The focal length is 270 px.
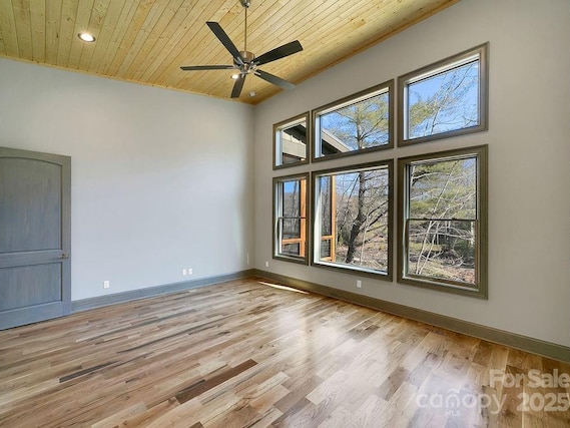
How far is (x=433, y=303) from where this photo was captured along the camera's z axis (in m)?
3.58

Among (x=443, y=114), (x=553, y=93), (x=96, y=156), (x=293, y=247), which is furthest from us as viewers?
(x=293, y=247)

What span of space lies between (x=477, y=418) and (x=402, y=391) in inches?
19.2

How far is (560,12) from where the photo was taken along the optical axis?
2742 millimetres

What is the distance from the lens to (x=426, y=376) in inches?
97.5

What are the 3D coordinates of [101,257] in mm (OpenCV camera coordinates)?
(-2952, 690, 4254)

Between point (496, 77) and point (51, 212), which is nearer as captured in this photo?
point (496, 77)

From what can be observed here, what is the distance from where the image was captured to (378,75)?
13.3ft

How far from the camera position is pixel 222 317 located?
12.5 ft

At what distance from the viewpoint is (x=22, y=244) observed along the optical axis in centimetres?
349

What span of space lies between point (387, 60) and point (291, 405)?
4.32 m

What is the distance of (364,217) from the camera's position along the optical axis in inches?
177

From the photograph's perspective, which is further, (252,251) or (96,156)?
(252,251)

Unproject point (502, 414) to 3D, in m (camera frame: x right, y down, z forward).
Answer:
(1.56, 1.44, 2.05)

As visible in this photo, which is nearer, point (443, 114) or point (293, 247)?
point (443, 114)

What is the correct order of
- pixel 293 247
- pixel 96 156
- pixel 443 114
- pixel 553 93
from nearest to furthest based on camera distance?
pixel 553 93 < pixel 443 114 < pixel 96 156 < pixel 293 247

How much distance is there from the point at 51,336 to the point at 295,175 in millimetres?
4369

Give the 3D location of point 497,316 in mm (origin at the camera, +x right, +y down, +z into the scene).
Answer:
(2320, 1120, 3114)

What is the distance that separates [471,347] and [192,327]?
10.5 feet

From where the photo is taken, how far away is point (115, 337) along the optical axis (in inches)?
125

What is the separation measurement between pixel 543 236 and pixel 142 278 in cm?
544

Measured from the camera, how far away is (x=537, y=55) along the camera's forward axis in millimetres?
2856

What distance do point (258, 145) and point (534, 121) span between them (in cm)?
458
